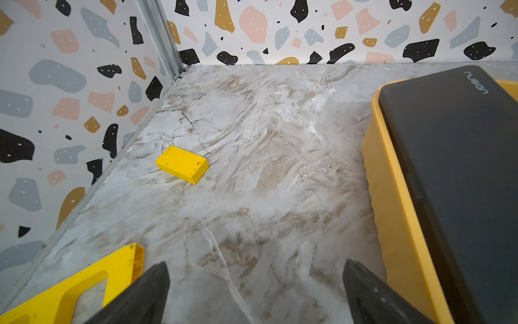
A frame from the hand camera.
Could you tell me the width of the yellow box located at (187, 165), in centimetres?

3.2 cm

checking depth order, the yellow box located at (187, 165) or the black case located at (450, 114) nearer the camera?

the black case

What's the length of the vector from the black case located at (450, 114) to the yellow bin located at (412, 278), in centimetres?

11.4 cm

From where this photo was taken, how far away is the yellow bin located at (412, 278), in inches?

4.0 in

